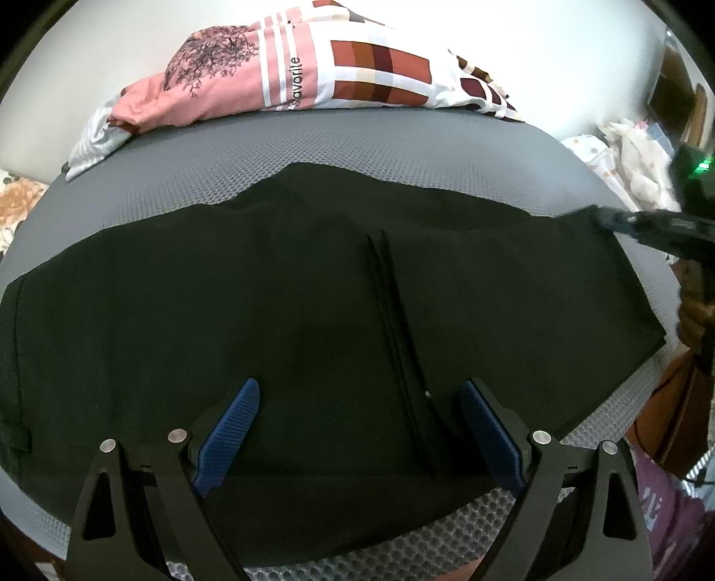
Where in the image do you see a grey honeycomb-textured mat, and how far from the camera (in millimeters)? (188, 179), 207 millimeters
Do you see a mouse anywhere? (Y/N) N
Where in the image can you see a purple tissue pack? no purple tissue pack visible
